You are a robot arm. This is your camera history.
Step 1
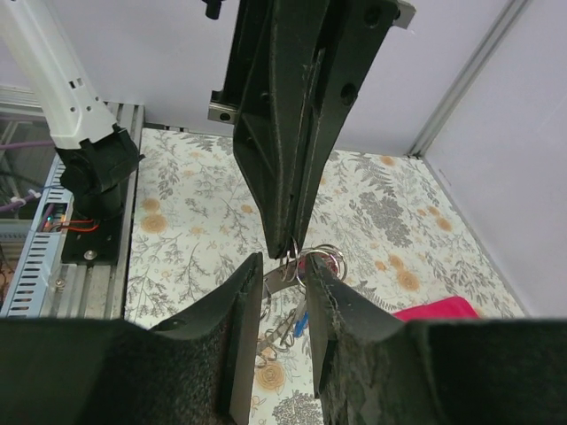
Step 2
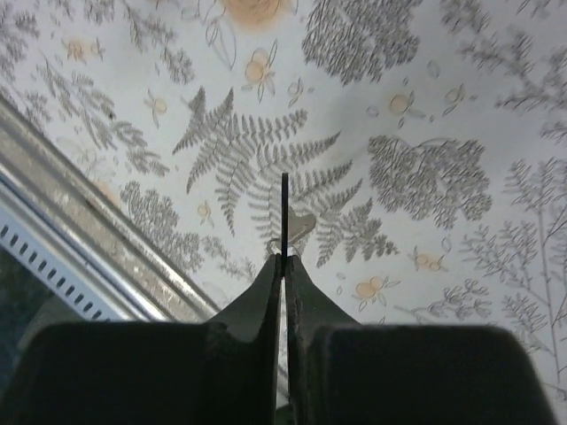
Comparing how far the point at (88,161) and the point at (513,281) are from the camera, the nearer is the point at (513,281).
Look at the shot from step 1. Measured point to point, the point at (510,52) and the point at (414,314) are 60.4 centimeters apart.
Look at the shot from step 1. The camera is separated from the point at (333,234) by 65.0 centimeters.
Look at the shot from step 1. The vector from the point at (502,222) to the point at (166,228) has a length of 68.6 centimeters.
